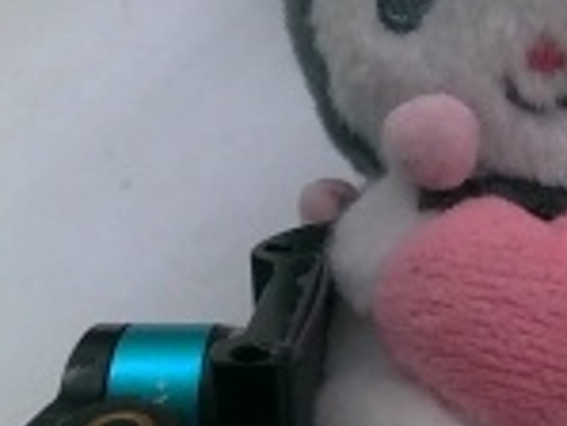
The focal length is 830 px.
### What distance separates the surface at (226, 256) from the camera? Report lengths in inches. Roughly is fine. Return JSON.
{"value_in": 9}

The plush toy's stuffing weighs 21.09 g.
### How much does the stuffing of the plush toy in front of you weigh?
The plush toy's stuffing weighs 21.09 g.

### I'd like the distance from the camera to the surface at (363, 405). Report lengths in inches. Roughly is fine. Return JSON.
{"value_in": 3}

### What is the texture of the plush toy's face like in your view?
The plush toy's face looks soft and fuzzy, like short fur.

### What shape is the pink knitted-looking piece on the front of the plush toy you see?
A heart shape

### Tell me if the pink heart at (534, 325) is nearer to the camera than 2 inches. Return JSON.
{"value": false}

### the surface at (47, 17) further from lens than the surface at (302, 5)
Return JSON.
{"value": true}

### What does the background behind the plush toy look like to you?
The background is a plain, pale whitish surface.

